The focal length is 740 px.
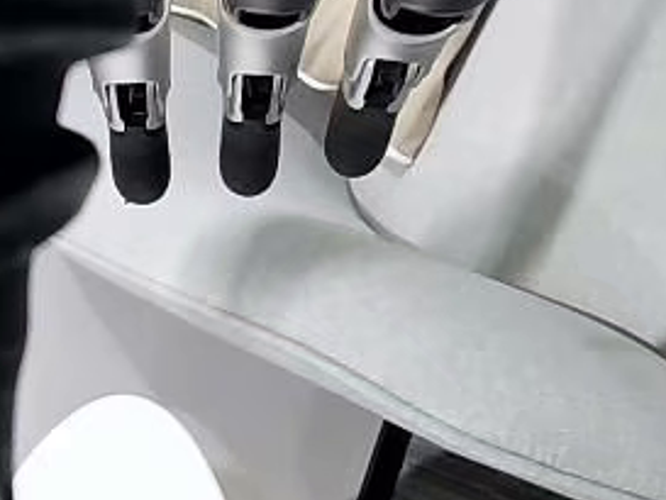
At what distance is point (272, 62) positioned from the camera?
150 mm

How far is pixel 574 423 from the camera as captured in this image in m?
0.335

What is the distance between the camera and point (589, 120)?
0.429m

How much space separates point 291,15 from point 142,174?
0.191 feet

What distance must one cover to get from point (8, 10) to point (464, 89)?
49.8cm

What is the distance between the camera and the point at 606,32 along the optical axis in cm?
43.8

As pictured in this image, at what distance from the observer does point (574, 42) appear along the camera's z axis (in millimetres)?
454

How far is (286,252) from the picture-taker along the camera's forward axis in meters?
0.404

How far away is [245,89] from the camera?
15.9 cm

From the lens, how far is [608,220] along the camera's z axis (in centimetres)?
39.9

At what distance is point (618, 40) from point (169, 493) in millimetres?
336

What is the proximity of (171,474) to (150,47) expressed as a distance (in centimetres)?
24.9

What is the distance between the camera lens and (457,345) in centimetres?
33.8

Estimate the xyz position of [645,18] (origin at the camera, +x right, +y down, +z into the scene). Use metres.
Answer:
(0.162, -0.124, 0.421)

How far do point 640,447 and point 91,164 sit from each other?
329 mm

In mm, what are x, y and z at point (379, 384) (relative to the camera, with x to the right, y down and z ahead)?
(18, 59, 336)

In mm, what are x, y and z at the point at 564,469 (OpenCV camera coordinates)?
(94, 91, 332)

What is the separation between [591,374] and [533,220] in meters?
0.116
